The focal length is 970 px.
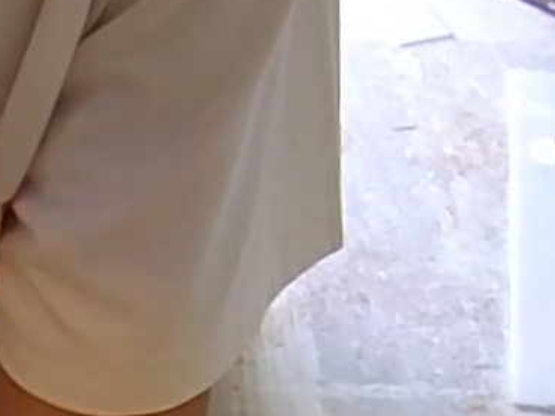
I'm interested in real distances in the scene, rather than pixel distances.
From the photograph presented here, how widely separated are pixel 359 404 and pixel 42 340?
0.718 feet

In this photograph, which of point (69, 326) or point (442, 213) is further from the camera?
point (442, 213)

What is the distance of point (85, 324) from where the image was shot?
0.254 metres

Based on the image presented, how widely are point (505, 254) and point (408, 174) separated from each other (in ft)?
0.288

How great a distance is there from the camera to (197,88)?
240 millimetres

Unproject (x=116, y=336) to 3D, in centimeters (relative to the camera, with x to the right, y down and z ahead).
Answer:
(-4.2, 3.4, 25.5)

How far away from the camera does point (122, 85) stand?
0.240 meters

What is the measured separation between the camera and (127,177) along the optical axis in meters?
0.243

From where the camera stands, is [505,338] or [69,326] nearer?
[69,326]

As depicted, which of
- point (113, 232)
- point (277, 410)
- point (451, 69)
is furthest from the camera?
point (451, 69)

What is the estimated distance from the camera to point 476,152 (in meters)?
0.593

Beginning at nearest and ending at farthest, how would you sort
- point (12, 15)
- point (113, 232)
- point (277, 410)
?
point (12, 15)
point (113, 232)
point (277, 410)

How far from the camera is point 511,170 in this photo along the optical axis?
1.923ft

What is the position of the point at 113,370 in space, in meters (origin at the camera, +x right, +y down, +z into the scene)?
(-0.043, 0.043, 0.259)

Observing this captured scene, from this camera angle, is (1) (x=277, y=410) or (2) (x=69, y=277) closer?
(2) (x=69, y=277)

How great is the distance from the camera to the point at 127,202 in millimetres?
245

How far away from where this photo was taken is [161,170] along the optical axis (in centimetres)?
24.2

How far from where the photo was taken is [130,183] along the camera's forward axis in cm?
24.3

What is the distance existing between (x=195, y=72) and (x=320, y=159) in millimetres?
99

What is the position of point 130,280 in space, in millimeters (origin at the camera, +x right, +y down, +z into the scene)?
(-37, 18, 249)

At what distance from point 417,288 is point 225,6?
0.291m

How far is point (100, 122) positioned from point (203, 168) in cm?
2.7

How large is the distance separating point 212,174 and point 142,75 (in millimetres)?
30
